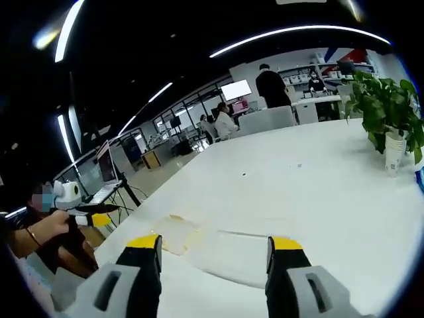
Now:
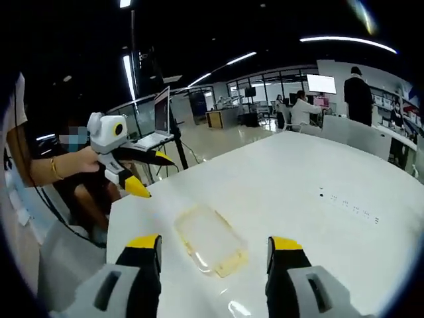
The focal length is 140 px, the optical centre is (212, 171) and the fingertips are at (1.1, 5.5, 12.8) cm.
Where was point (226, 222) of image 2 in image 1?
[181, 218]
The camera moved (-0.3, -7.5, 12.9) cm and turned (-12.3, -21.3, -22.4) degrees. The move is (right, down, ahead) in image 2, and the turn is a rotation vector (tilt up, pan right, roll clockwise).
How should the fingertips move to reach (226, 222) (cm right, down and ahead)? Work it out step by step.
Match in image 1: (181, 218)
Lens distortion: small
Without the rotation = (181, 218) rotated by (12.3, 21.3, 22.4) degrees = (224, 182)
Disparity in y = 182 - 222 = -40 px
Pixels from centre = 182 - 171 = 11 px
Depth = (focal length * move down - pixels from centre * move ahead) / disparity = (140 * (-7.5) - 11 * 12.9) / (-40) = (-1050 - 141.9) / (-40) = -1191.9 / (-40) = 29.8 cm
Right of the camera ~ 3.0 cm
Down from the camera ~ 11.5 cm
Offset = (right, down, depth) - fingertips = (3.0, 11.5, 29.8) - (1.1, 5.5, 12.8) = (1.9, 6.0, 17.0) cm
Between the fingers? no
